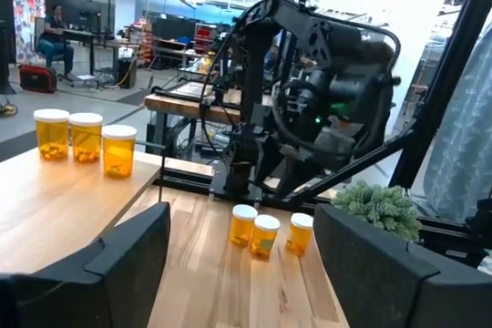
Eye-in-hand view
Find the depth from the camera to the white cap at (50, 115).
420 mm
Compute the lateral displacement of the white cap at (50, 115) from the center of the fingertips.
Left by 256 mm
